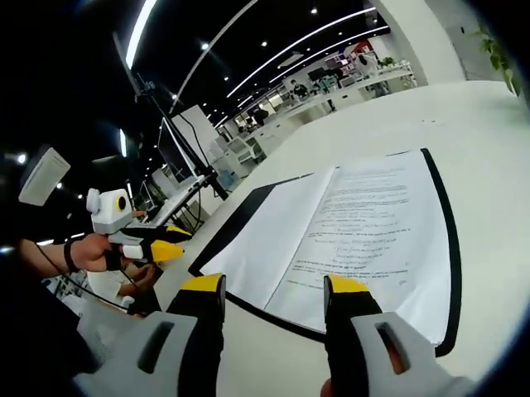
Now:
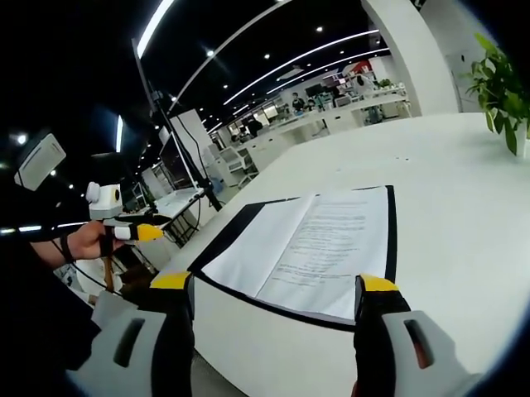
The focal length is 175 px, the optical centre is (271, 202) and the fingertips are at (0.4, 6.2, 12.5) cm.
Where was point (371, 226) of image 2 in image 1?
[416, 197]
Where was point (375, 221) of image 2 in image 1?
[420, 190]
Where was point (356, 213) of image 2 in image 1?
[392, 183]
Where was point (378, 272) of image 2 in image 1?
[441, 260]
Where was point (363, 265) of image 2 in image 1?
[420, 252]
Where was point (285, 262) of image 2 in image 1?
[304, 257]
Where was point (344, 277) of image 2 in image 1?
[395, 274]
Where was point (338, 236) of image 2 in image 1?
[374, 213]
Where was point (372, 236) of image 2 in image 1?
[421, 209]
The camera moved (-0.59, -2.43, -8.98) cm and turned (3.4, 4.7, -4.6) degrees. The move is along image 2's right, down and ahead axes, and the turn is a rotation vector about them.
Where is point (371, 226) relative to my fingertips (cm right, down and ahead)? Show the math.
Same point in image 1: (416, 197)
Lens distortion: too large to triangulate
Depth by eye ≈ 26.9 cm
Right of the camera ≈ 17.4 cm
Down from the camera ≈ 4.2 cm
From the fingertips = (right, down, depth) - fingertips = (17.4, 4.2, 26.9) - (0.4, 6.2, 12.5) = (17.0, -2.0, 14.4) cm
If I closed now, would that point be between the fingertips? no
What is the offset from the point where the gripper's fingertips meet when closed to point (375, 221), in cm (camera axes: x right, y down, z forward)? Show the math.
Same point in image 1: (420, 190)
Lens distortion: too large to triangulate
Depth by eye ≈ 27.3 cm
Right of the camera ≈ 18.6 cm
Down from the camera ≈ 3.4 cm
From the fingertips = (right, down, depth) - fingertips = (18.6, 3.4, 27.3) - (0.4, 6.2, 12.5) = (18.2, -2.8, 14.8) cm
If I closed now, would that point be between the fingertips? no
